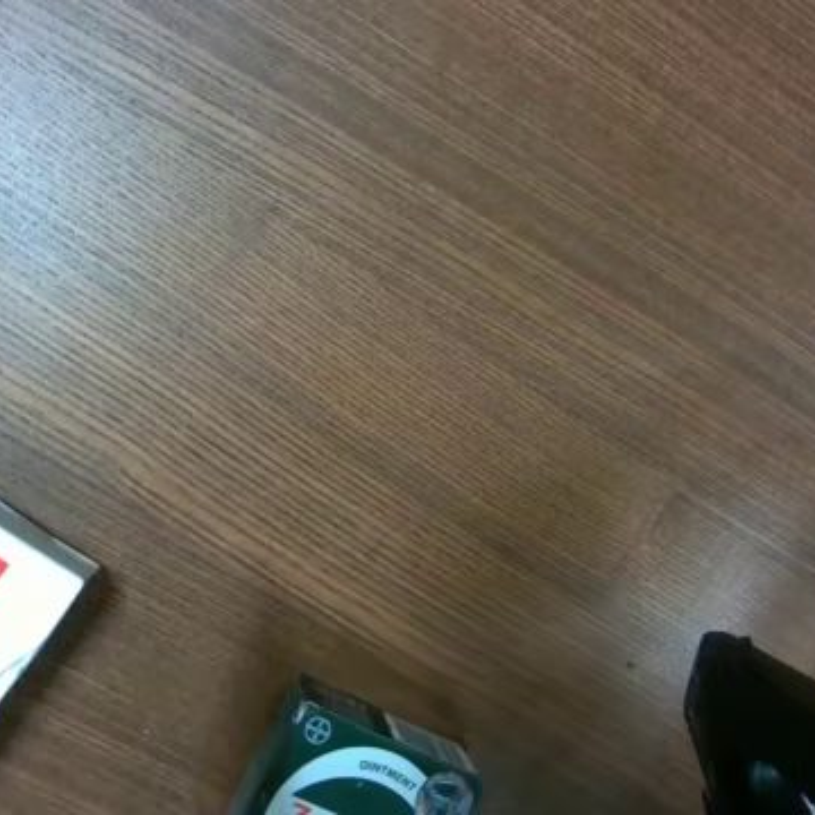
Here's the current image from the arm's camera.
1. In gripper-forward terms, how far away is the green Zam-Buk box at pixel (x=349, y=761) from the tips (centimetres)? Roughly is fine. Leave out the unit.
7
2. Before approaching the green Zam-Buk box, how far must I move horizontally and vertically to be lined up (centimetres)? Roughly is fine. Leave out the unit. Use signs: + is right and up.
(0, -11)
